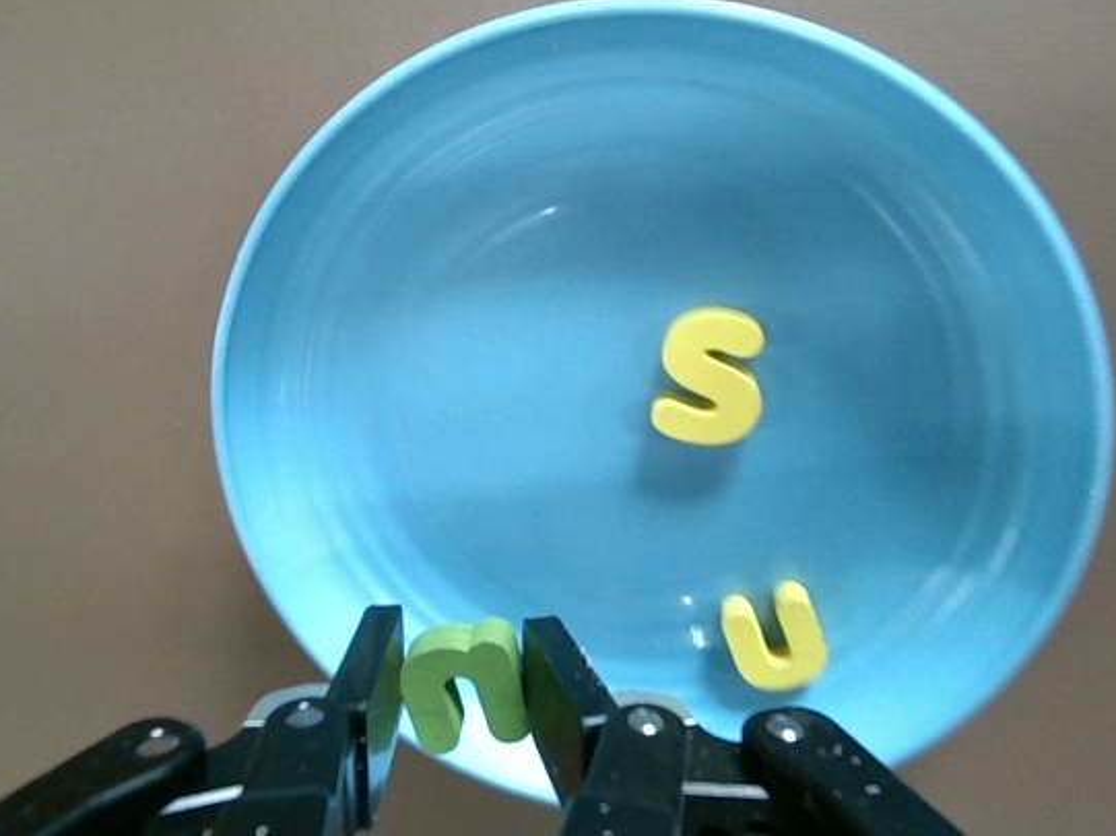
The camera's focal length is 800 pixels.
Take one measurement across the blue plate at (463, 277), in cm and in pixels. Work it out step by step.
Physical size ≈ 18.7 cm
Edges: (232, 283), (1112, 436)
Size in pixels = sqrt((1112 - 232)^2 + (436 - 283)^2) = 893 px
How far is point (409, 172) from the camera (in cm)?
17.8
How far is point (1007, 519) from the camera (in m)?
0.174
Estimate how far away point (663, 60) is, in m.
0.160
